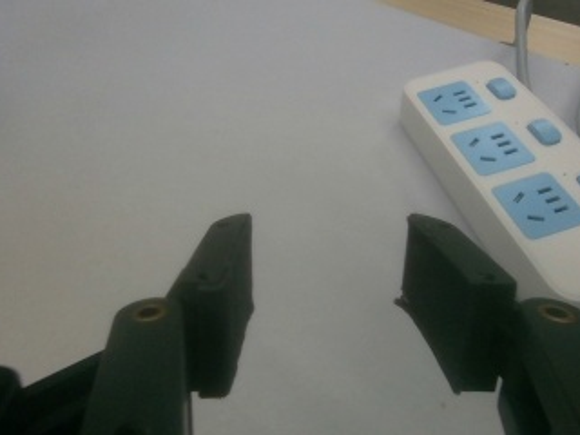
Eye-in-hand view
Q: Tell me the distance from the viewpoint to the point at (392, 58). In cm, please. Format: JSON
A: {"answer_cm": 32.2}
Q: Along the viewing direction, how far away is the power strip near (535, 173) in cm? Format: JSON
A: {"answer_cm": 20.4}
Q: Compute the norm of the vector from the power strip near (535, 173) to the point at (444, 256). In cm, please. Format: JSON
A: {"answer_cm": 16.0}
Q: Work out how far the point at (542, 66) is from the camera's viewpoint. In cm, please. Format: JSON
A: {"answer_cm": 30.4}
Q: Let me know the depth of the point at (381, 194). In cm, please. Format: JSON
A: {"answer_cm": 24.5}
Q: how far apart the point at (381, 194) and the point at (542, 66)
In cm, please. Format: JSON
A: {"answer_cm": 18.6}
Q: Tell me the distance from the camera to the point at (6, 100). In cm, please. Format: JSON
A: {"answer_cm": 32.9}
